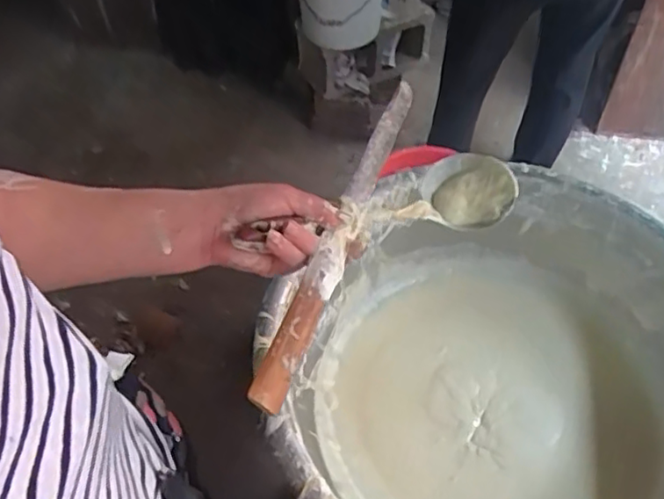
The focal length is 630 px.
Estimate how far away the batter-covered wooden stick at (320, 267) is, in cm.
53.4
